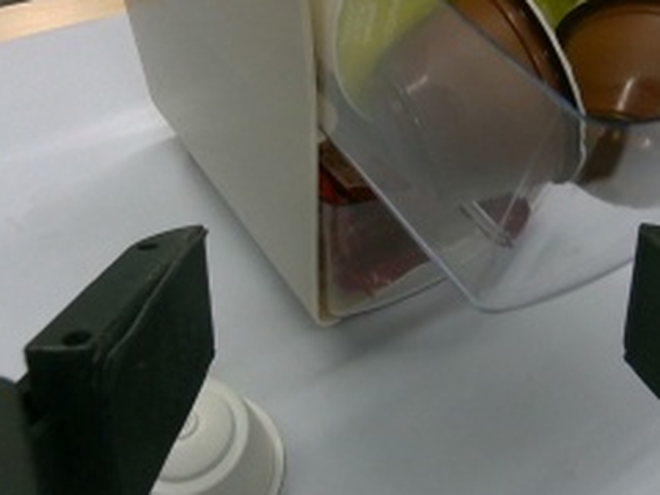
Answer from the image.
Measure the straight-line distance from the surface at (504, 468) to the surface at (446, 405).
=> Just about 2.9 cm.
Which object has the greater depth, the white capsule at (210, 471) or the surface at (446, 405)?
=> The surface at (446, 405), it's more distant.
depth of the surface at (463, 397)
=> The surface at (463, 397) sits about 21.8 cm away.
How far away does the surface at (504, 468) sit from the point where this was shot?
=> Close to 20.1 cm.
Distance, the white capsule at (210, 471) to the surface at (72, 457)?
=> I get 11.3 cm.
